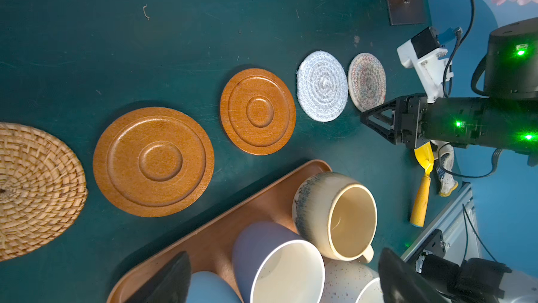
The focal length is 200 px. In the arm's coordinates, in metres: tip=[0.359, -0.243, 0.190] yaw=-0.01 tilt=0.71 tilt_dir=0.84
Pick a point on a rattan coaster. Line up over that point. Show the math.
Rattan coaster: pixel (48, 206)
Spot straight below the gripper: (215, 181)
Gap right in the picture ≈ -0.141 m
Gap up in the picture ≈ -0.005 m
Picture right, in the arm's axes = (cos(yaw), sin(yaw)) = (cos(-0.01), sin(-0.01)) = (1.000, -0.010)
Picture up, in the arm's axes = (-sin(yaw), cos(yaw)) = (0.010, 1.000)
Move = gap right * picture right + gap up * picture up = -0.141 * (1.000, -0.010) + (-0.005) * (0.010, 1.000) = (-0.141, -0.004) m
New position = tip + move = (0.359, -0.243) + (-0.141, -0.004) = (0.218, -0.247) m
Distance to move = sqrt((-0.141)^2 + (-0.004)^2) = 0.141 m
Lined up already (within 0.02 m)? 0.141 >= 0.02, so no
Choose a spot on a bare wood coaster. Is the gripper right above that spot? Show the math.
Bare wood coaster: pixel (154, 150)
Spot straight below the gripper: (215, 181)
Gap right in the picture ≈ -0.063 m
Gap up in the picture ≈ 0.038 m
Picture right, in the arm's axes = (cos(yaw), sin(yaw)) = (cos(-0.01), sin(-0.01)) = (1.000, -0.010)
Picture up, in the arm's axes = (-sin(yaw), cos(yaw)) = (0.010, 1.000)
Move = gap right * picture right + gap up * picture up = -0.063 * (1.000, -0.010) + 0.038 * (0.010, 1.000) = (-0.063, 0.039) m
New position = tip + move = (0.359, -0.243) + (-0.063, 0.039) = (0.296, -0.204) m
Distance to move = sqrt((-0.063)^2 + 0.039^2) = 0.074 m
Lined up (within 0.02 m)? 0.074 >= 0.02, so no
